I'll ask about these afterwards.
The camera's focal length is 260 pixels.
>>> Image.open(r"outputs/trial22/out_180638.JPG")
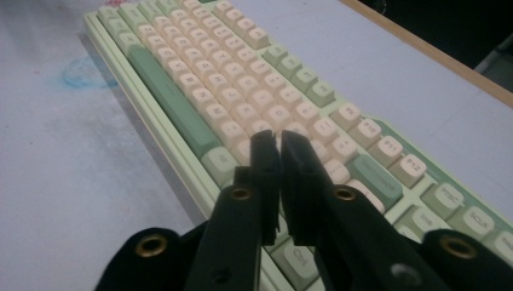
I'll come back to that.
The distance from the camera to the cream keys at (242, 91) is 204 mm.
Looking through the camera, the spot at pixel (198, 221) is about 163 mm away.
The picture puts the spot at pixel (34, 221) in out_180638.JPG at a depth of 146 mm.
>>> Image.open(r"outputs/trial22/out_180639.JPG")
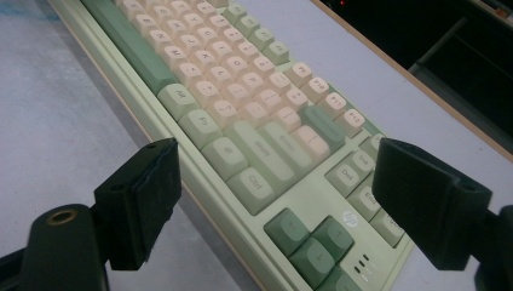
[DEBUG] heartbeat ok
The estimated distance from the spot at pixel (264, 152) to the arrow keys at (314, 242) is 56 mm.
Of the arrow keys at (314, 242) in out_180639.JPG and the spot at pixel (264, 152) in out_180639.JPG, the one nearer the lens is the arrow keys at (314, 242) in out_180639.JPG.
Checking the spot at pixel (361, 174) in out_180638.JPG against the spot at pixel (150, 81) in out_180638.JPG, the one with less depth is the spot at pixel (361, 174) in out_180638.JPG.
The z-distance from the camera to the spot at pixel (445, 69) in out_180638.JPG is 351 mm.
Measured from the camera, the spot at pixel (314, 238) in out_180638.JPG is 80 mm away.
